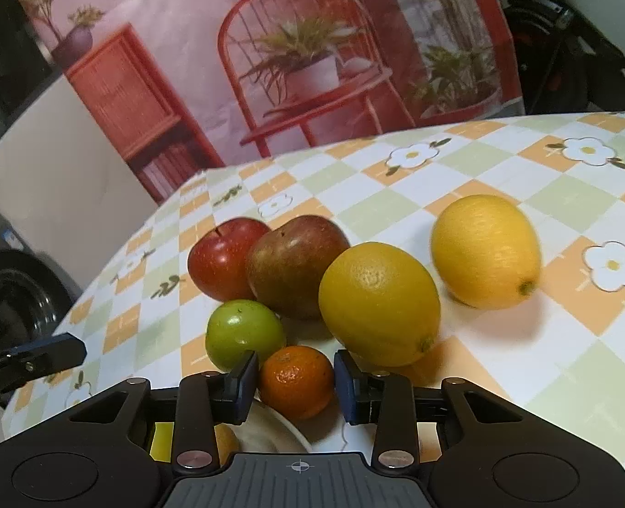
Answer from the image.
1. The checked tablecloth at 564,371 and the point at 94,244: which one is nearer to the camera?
The checked tablecloth at 564,371.
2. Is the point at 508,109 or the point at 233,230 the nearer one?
The point at 233,230.
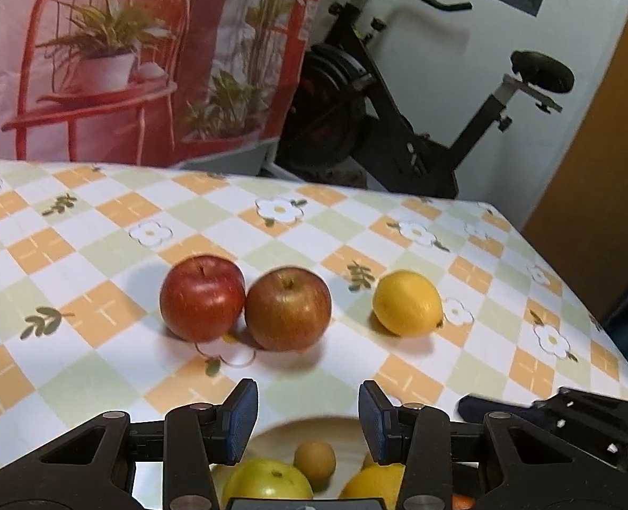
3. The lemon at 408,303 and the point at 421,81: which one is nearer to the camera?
The lemon at 408,303.
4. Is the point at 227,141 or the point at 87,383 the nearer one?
The point at 87,383.
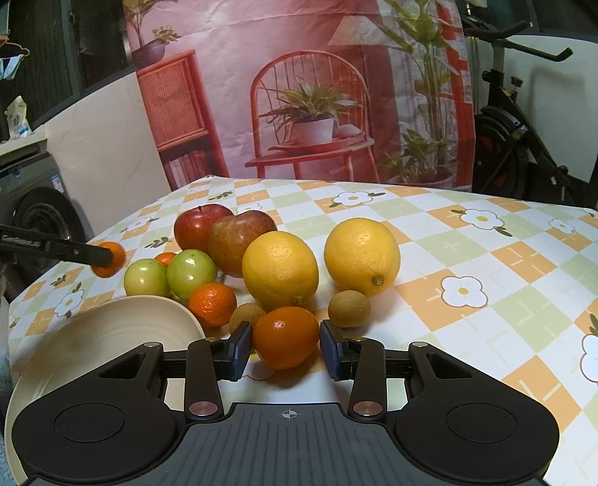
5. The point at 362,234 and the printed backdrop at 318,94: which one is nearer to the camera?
The point at 362,234.
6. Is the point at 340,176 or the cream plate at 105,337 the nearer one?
The cream plate at 105,337.
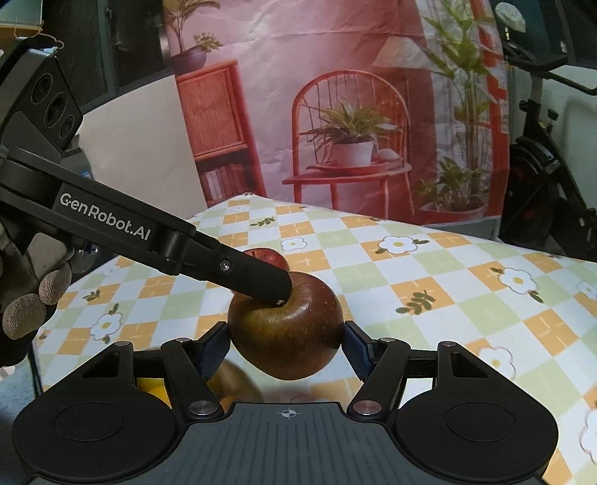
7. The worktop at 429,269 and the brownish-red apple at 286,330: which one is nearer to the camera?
The brownish-red apple.
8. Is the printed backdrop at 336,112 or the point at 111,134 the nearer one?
The printed backdrop at 336,112.
